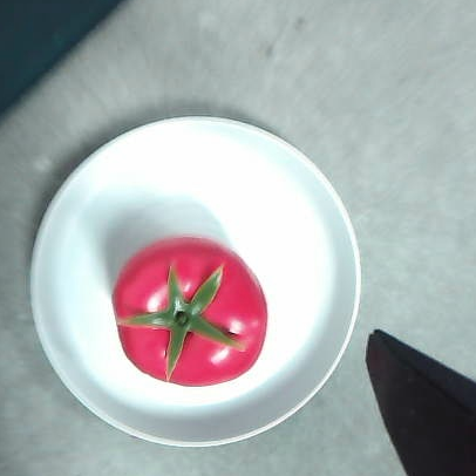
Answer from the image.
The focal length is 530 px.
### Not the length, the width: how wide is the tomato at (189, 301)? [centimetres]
It measures about 7.2cm.

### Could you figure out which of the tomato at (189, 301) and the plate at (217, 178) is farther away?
Probably the plate.

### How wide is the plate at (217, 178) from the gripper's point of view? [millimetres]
Looks like 185mm.

